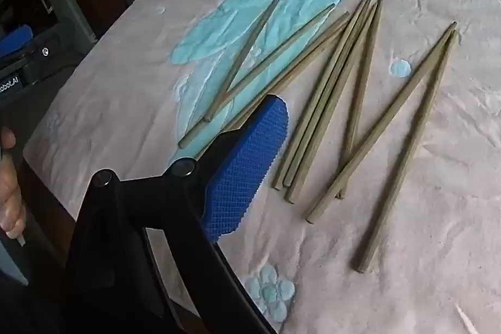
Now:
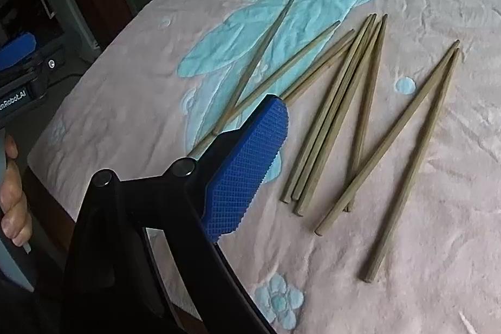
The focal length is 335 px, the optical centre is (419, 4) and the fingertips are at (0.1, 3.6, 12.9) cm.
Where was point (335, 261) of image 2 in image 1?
[327, 251]
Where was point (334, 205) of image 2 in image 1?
[326, 192]
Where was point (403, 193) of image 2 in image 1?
[398, 180]
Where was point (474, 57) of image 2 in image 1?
[471, 39]
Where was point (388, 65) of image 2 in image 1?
[383, 47]
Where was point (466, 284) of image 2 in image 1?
[462, 276]
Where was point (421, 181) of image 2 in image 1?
[416, 167]
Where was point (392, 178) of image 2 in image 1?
[387, 164]
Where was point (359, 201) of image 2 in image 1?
[352, 188]
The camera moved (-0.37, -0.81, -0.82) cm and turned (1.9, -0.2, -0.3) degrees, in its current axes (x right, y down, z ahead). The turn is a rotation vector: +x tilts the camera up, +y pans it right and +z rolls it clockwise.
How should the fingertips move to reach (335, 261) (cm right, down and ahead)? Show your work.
Same point in image 1: (327, 251)
Lens distortion: too large to triangulate
Estimated depth ≈ 17.5 cm
Right of the camera ≈ -5.8 cm
Down from the camera ≈ 17.8 cm
Offset = (right, down, depth) − fingertips = (-5.8, 17.8, 17.5) − (0.1, 3.6, 12.9) = (-5.9, 14.2, 4.6) cm
Is that point where the fingertips would close? no
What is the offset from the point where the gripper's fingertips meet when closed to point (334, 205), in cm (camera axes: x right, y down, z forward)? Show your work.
Same point in image 1: (326, 192)
Lens distortion: noticeable, but triangulation still works here
With the camera's turn undone = (326, 192) rotated by (-1.9, 0.2, 0.3) degrees = (324, 206)
Shift in x = 324 − 334 = -10 px
Pixels from centre = 324 − 419 = -95 px
Depth = (focal length × move right − pixels from centre × move ahead) ÷ shift = (335 × (-0.37) − (-95) × (-0.82)) ÷ (-10) = (-123.95 − 77.9) ÷ (-10) = -201.85 ÷ (-10) = 20.2 cm
Right of the camera ≈ -6.0 cm
Down from the camera ≈ 14.4 cm
Offset = (right, down, depth) − fingertips = (-6.0, 14.4, 20.2) − (0.1, 3.6, 12.9) = (-6.1, 10.8, 7.3) cm
Is that point where the fingertips would close? no
